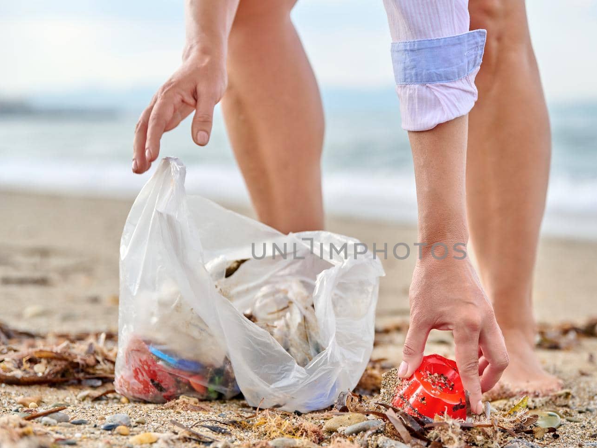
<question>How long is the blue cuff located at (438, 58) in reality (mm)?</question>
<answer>96 millimeters</answer>
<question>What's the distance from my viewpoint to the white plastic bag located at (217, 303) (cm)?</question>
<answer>115.9 centimeters</answer>
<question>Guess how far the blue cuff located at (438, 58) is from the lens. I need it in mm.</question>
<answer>1050 millimeters</answer>
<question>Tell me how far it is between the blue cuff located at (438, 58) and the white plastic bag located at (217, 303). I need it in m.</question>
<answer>0.374 meters</answer>
